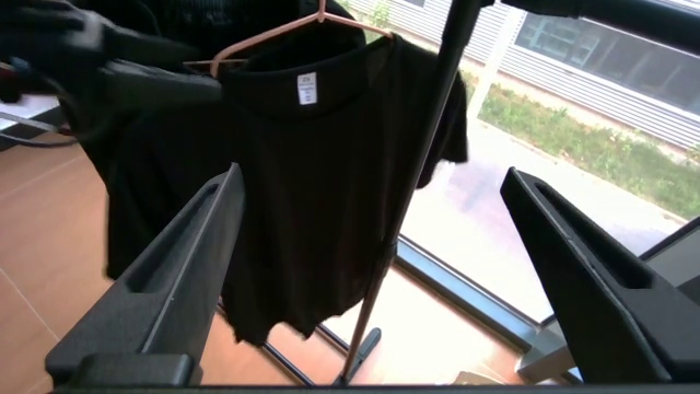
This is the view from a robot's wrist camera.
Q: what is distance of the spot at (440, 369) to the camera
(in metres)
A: 1.186
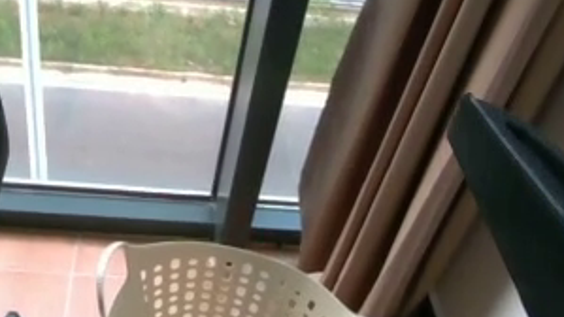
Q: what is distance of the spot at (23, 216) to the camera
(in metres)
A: 1.424
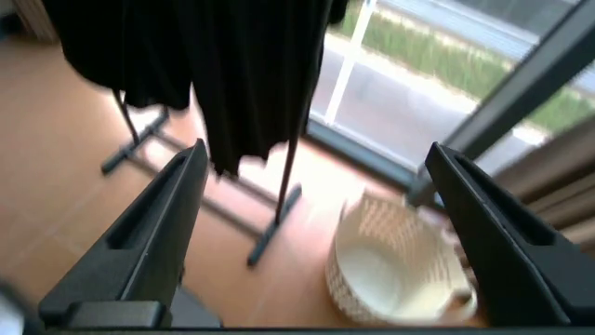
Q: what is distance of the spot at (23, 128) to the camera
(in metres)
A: 1.315
